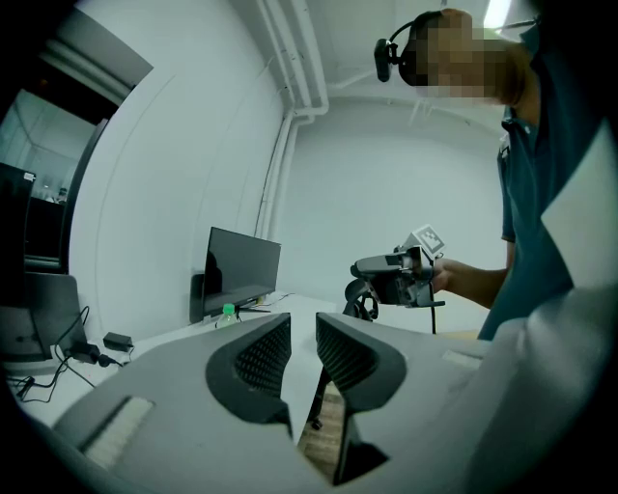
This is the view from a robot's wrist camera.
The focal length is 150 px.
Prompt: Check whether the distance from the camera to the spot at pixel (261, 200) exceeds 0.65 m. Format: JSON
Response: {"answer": true}

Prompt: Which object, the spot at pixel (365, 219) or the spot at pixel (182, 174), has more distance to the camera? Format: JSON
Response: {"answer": "spot at pixel (365, 219)"}

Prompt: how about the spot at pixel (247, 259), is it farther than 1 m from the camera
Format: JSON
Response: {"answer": false}

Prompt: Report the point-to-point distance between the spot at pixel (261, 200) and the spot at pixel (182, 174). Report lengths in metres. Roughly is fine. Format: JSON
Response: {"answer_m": 0.7}

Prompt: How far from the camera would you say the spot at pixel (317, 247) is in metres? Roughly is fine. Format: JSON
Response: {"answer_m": 1.4}

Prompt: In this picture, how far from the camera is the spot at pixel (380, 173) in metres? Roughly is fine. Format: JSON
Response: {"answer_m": 1.3}

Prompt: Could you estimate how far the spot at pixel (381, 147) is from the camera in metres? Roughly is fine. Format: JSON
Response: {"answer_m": 1.3}

